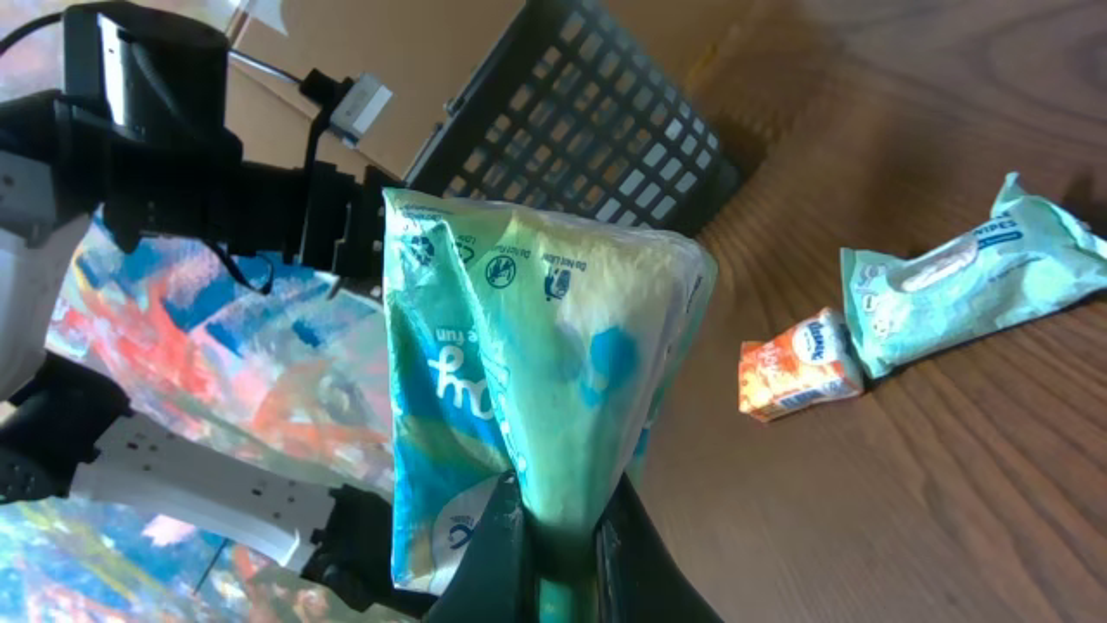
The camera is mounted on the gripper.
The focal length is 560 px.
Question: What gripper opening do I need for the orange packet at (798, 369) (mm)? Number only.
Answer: 46

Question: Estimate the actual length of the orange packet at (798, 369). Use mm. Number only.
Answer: 72

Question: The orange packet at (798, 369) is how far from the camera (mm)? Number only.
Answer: 339

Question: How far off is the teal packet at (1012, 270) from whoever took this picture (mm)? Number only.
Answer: 261

